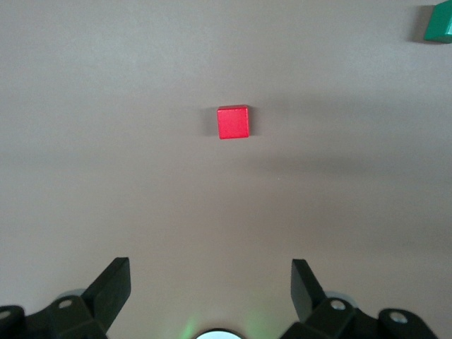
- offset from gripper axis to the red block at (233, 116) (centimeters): 2 to the right, 13 up
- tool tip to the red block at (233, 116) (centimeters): 32
